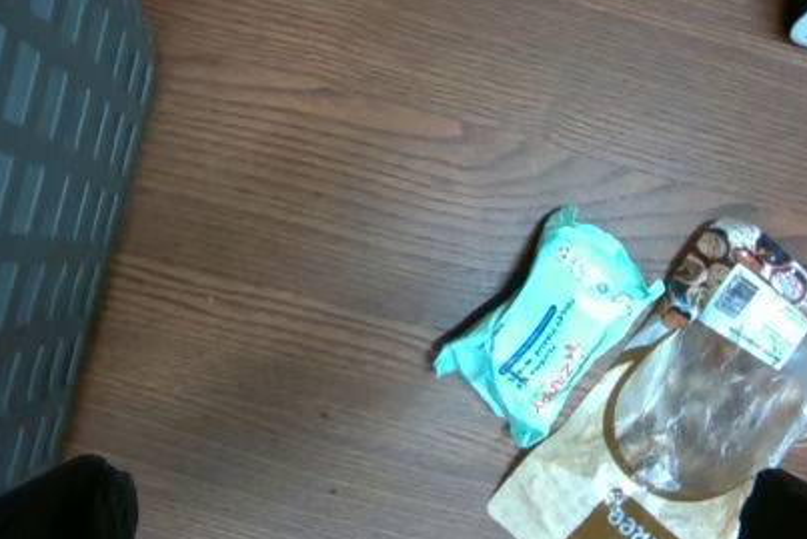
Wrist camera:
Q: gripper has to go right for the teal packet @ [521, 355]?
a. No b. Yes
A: b
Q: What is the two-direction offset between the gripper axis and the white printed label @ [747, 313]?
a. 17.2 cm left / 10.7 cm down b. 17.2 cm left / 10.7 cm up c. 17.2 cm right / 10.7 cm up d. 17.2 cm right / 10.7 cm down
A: d
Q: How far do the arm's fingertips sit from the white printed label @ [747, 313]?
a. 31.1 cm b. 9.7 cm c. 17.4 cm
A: a
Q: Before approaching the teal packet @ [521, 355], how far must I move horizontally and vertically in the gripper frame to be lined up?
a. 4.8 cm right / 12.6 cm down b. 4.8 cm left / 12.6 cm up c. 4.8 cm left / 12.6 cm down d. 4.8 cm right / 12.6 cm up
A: a
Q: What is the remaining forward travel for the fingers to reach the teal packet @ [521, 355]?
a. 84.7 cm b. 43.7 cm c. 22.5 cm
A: c
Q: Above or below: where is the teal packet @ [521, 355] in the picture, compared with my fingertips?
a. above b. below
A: a
